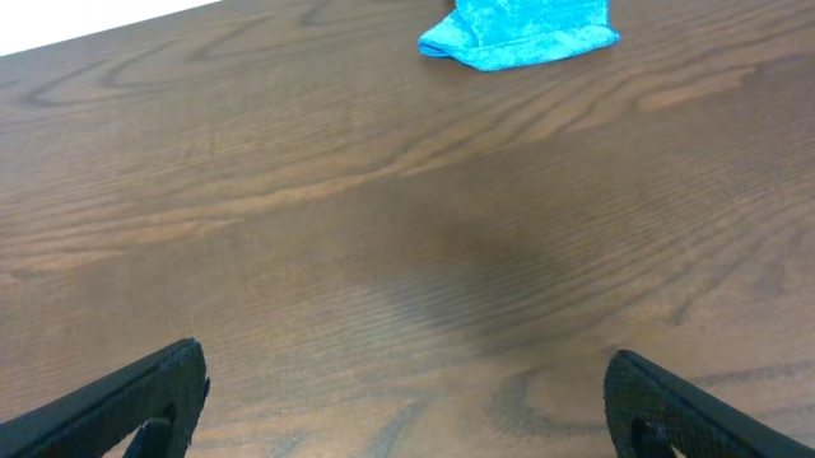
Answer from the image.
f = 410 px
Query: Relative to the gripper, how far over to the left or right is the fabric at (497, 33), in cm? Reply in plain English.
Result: I need to move sideways to line up with the fabric at (497, 33), and the move is 9.1 cm right.
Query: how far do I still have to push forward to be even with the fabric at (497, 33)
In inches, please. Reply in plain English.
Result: The approach depth from the fingertips to the fabric at (497, 33) is about 15.1 in.
